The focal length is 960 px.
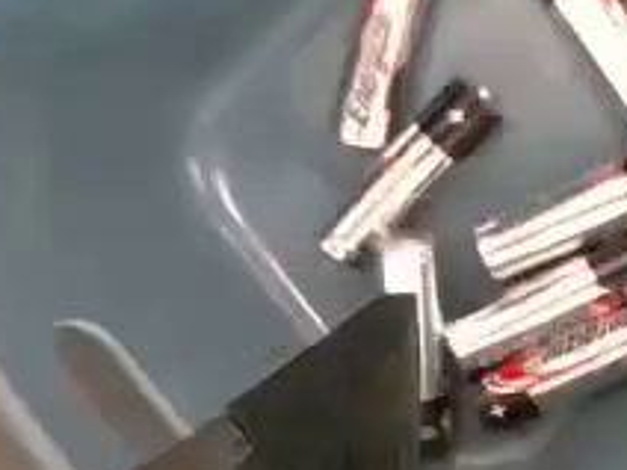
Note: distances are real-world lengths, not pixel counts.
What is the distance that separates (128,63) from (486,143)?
0.241 ft

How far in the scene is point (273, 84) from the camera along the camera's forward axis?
217 millimetres

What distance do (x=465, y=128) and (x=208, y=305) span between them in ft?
0.216

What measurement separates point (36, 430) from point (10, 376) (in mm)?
11

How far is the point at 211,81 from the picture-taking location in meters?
0.219

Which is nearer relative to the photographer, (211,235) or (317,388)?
(317,388)

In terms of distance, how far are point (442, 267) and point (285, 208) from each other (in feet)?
0.124

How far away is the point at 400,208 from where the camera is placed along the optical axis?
0.201 meters

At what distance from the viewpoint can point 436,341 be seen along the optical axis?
0.197m

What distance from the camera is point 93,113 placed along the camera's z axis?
193mm

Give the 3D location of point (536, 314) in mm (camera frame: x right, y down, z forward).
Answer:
(44, 16, 185)

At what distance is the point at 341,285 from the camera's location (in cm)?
21.2

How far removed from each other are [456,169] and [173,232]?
0.203 ft

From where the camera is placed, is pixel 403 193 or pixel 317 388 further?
pixel 403 193

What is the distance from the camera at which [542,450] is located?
199mm

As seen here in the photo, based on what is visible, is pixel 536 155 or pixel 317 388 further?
pixel 536 155

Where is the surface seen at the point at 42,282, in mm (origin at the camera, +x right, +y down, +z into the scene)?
(-46, 8, 179)

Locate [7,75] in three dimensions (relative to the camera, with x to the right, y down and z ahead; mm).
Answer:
(-50, -27, 169)

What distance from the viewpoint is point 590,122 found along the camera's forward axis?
0.190 metres

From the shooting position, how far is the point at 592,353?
7.05 inches

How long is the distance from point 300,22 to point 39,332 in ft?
0.281
